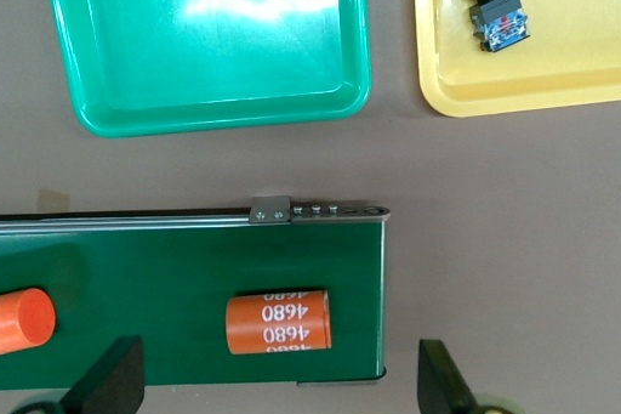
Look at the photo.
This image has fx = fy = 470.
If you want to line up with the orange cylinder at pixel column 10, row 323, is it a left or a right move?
left
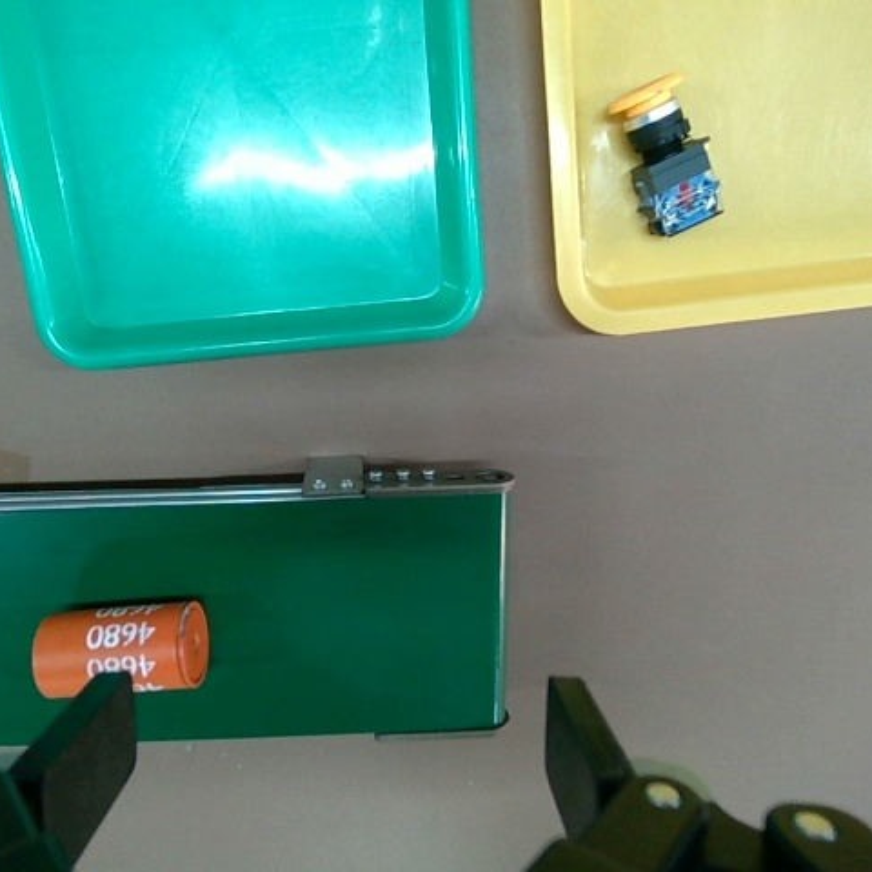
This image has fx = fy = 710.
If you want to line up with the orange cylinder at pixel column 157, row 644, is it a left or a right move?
left
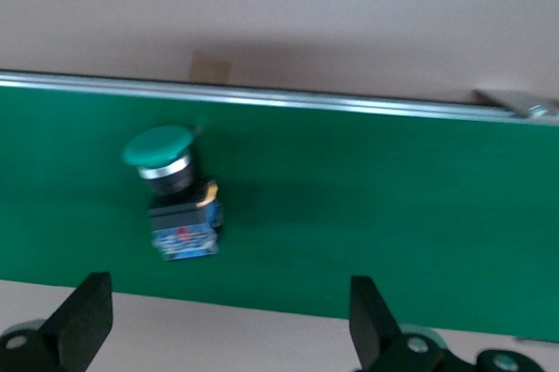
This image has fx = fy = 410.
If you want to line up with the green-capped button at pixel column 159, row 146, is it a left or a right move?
left
